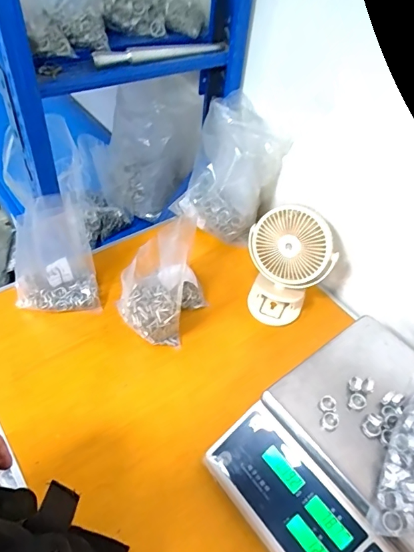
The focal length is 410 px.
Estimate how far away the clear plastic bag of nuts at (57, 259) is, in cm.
70.4
